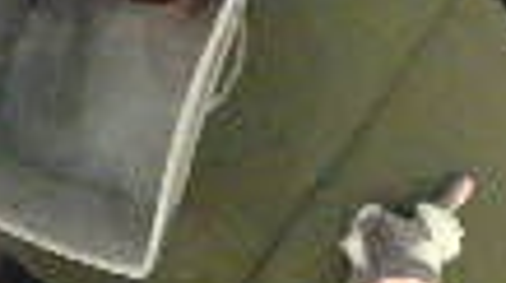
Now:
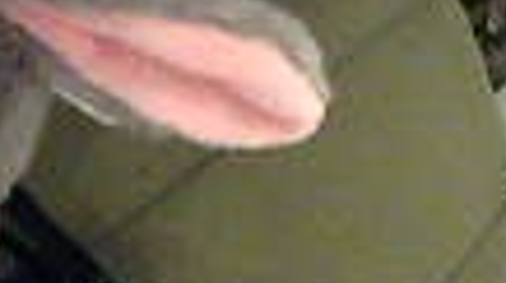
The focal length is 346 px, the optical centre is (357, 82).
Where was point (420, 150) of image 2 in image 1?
[494, 162]
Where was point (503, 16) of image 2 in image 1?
out of view
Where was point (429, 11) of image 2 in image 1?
[456, 14]
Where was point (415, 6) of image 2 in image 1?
[440, 14]
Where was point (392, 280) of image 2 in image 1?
out of view
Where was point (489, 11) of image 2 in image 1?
out of view
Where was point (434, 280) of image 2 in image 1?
out of view
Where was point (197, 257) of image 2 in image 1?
out of view
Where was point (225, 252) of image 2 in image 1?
out of view
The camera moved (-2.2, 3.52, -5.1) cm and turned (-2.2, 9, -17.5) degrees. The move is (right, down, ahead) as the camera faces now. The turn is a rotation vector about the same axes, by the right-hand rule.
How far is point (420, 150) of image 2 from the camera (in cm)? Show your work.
In image 1: (494, 162)
Lens distortion: too large to triangulate
Depth by eye ≈ 63.7 cm
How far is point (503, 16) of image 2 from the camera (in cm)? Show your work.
In image 1: out of view, so can't triangulate
Depth by eye ≈ 535.4 cm
